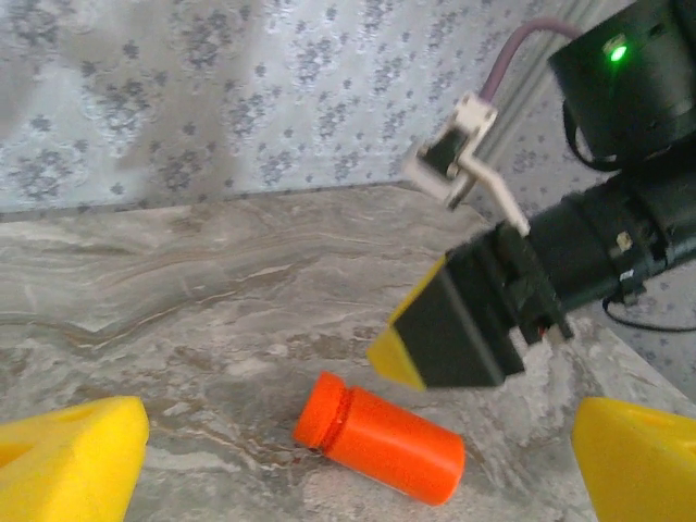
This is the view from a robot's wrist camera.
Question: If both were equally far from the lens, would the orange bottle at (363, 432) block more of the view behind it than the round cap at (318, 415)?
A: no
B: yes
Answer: B

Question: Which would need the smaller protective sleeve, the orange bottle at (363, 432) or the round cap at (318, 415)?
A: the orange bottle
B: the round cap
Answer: B

